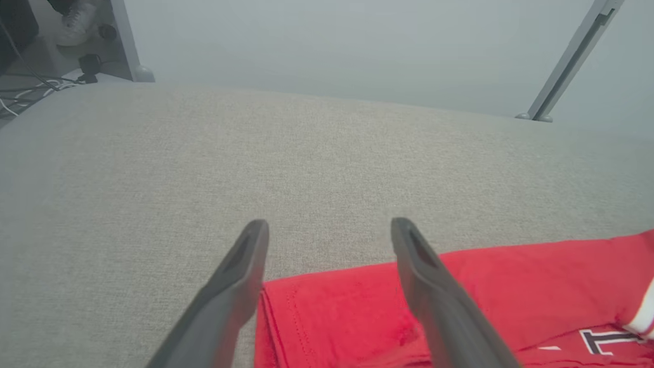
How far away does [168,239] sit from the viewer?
0.243 meters

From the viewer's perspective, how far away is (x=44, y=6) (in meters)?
1.422

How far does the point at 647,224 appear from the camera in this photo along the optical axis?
1.043 feet

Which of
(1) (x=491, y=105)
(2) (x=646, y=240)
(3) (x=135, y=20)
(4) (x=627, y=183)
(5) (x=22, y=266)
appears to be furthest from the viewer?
(1) (x=491, y=105)

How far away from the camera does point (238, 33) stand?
68.0cm

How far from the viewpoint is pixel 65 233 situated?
24.0 centimetres

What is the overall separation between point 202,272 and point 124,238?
7.1cm

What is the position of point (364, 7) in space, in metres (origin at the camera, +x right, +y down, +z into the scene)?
(0.077, -0.360, 0.650)

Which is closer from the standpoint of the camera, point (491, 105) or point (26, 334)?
point (26, 334)

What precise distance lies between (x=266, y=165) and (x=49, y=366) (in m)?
0.218

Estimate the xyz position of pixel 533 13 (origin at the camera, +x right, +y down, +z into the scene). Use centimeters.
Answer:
(44.0, -36.6, 65.8)

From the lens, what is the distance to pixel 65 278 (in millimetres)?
214

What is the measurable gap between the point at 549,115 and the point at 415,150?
68.8 centimetres

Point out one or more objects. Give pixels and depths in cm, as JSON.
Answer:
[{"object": "garment", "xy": [500, 292], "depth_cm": 22.6}, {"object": "slanted metal post", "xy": [584, 39], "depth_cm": 69.0}]

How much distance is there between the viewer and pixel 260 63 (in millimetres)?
722

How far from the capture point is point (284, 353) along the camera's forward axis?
0.177 m

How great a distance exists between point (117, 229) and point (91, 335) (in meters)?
0.085

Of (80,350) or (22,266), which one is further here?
(22,266)
